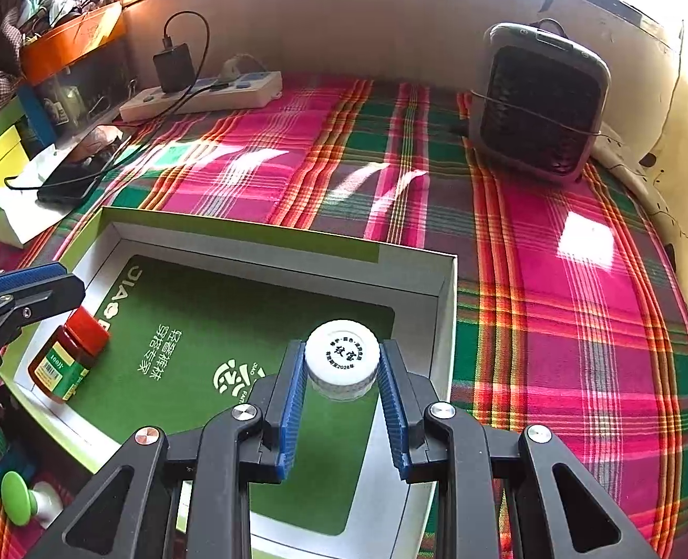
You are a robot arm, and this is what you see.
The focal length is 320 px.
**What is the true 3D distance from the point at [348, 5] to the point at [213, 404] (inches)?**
18.4 inches

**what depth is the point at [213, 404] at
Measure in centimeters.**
14.2 centimeters

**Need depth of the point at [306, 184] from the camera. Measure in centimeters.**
24.2 centimeters

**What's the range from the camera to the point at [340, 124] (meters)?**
0.307 meters

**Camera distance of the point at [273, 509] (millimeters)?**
113 millimeters

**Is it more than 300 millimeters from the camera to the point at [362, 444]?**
nope

